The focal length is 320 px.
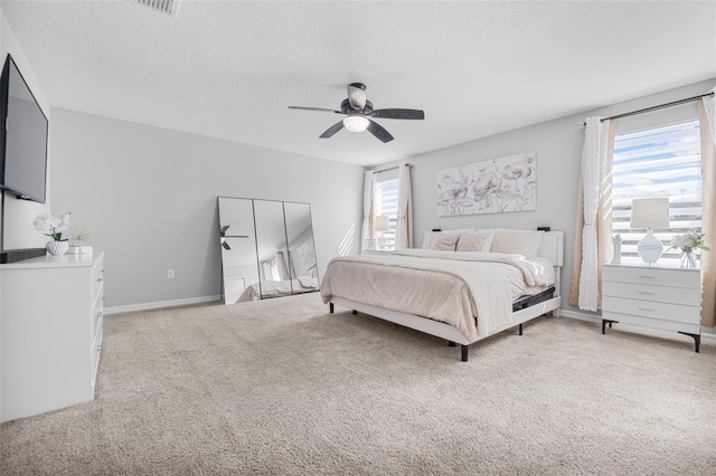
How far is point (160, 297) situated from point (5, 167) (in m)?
2.67

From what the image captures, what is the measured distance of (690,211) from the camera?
2.98 metres

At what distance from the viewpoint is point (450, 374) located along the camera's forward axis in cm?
215

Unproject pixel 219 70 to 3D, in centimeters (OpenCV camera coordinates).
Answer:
(-119, -144, 273)

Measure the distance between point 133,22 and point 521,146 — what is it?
13.8 ft

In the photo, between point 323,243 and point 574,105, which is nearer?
point 574,105

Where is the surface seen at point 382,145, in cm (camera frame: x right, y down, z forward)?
(38, -145, 494)

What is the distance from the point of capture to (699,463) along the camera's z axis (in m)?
1.32

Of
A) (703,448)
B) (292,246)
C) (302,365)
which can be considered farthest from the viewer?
(292,246)

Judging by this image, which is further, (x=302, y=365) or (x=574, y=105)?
(x=574, y=105)

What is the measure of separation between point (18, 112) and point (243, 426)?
2452mm

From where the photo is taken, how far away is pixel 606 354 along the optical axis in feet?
8.30

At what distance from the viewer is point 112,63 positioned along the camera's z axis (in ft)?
8.49

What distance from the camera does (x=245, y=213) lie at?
190 inches

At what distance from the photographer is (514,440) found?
4.79 ft

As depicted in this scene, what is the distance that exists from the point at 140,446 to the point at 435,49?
300 centimetres

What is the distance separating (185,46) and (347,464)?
114 inches

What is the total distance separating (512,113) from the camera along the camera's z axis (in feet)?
12.0

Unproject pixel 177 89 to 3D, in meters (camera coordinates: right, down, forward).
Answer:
(-1.77, -1.45, 3.09)

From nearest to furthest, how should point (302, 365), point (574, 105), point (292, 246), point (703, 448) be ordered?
point (703, 448) < point (302, 365) < point (574, 105) < point (292, 246)

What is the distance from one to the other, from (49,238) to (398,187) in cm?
472

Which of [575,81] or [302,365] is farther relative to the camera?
[575,81]

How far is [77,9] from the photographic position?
199 centimetres
